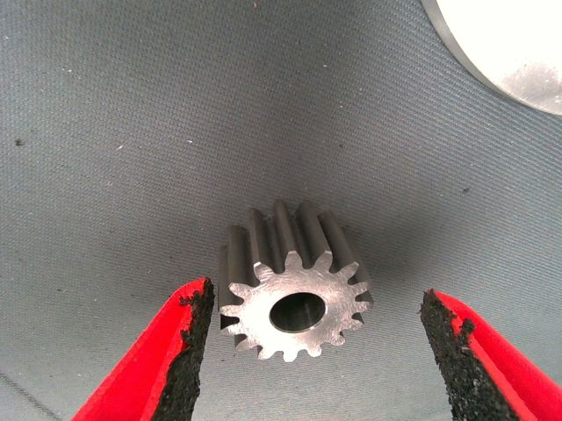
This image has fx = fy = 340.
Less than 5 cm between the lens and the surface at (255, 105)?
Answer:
nope
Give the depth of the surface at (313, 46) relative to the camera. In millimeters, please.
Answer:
about 79 mm
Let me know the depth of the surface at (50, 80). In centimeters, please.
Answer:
about 7.4 cm
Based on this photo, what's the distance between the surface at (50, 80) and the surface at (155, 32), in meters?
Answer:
about 0.026 m
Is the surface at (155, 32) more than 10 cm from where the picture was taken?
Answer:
nope
